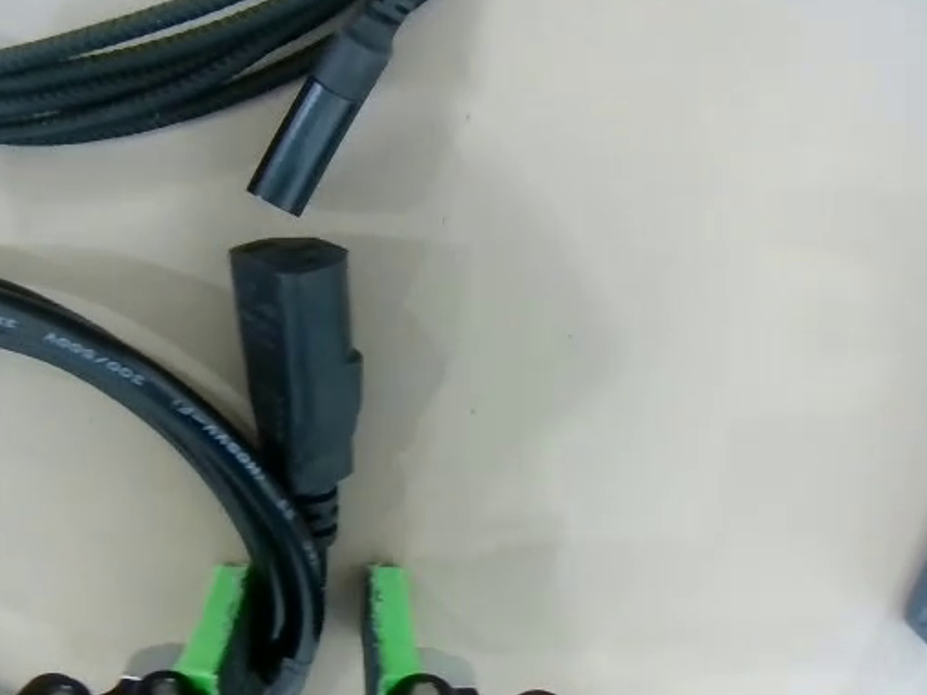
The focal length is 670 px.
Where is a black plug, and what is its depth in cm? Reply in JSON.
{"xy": [289, 368], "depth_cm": 11.1}
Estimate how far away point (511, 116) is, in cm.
11.6
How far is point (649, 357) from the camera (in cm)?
14.1
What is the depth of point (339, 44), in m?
0.093
